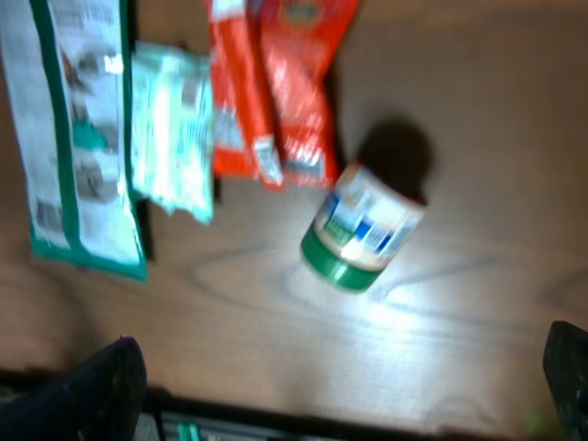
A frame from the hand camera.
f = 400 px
Q1. how big is the pale green wipes packet near (173, 92) lengthwise
A1. ~13.7 centimetres

